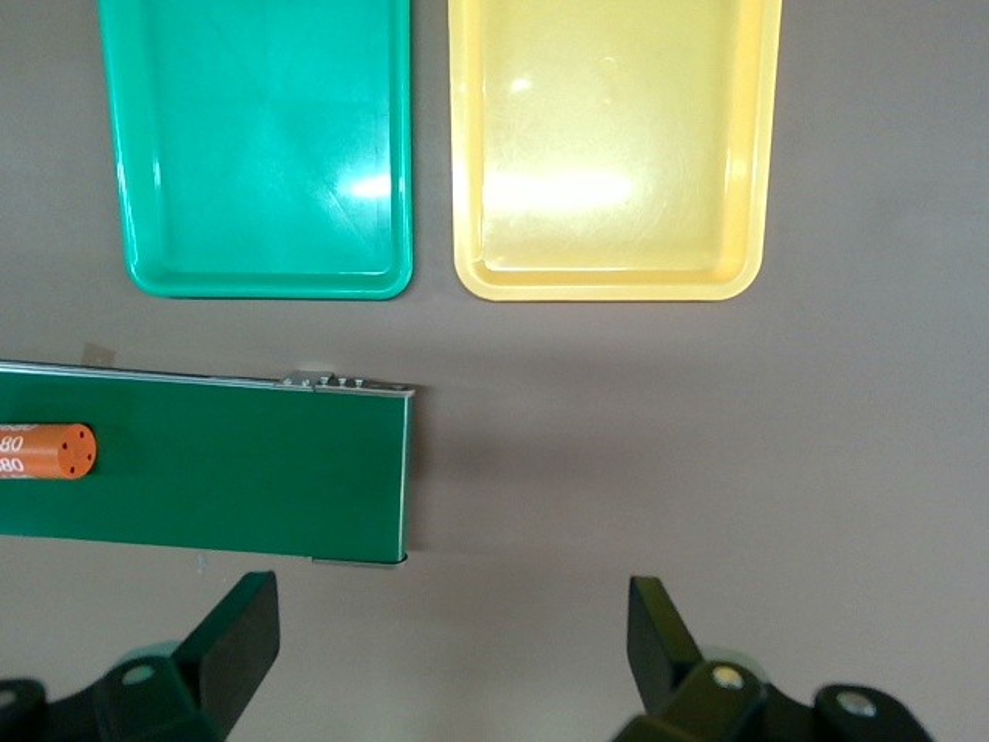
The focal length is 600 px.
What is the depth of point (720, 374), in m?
0.555
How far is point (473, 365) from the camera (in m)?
0.556
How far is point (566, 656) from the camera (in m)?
0.611
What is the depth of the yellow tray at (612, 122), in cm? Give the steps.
True size ≈ 26.5 cm
Edges: (453, 149), (768, 149)
Apparent size = 768 - 453 = 315 px
Distance = focal length × true size / apparent size = 600 × 26.5 / 315 = 50.5 cm
